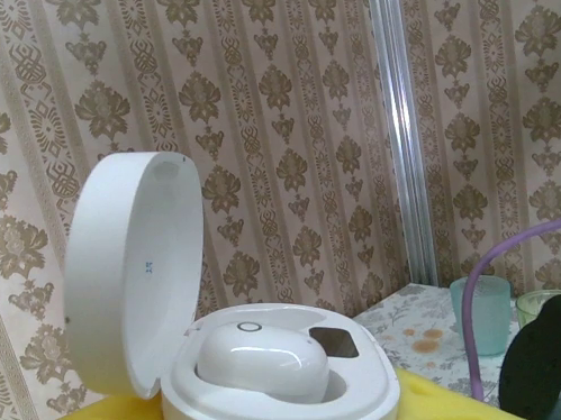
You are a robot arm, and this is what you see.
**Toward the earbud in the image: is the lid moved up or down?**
down

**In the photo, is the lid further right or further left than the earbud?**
left

